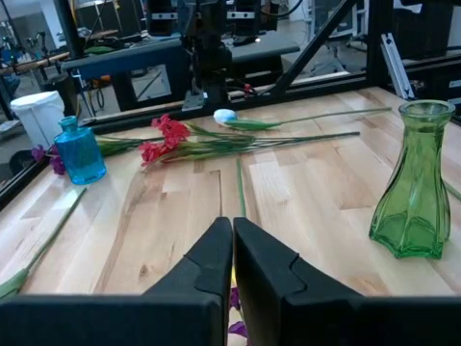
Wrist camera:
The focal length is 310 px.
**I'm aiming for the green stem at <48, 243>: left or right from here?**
Should be left.

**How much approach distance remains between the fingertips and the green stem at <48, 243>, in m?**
Around 0.243 metres to go.

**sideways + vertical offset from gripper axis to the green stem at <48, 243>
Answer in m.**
Shift 0.208 metres to the left and 0.160 metres down.

